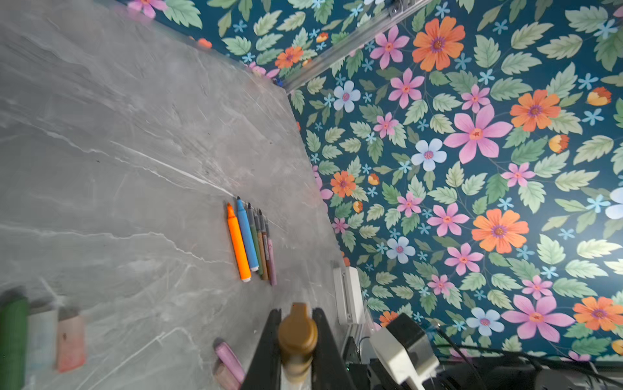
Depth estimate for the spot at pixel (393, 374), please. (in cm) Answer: approx. 20.1 centimetres
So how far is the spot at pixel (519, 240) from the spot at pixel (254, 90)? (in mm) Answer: approx. 803 millimetres
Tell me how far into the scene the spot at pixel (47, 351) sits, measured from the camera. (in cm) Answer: approx. 16.2 centimetres
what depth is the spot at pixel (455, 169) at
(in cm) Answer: approx. 62.4 centimetres
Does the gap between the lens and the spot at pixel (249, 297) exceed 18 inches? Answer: no
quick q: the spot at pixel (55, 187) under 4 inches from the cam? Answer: no
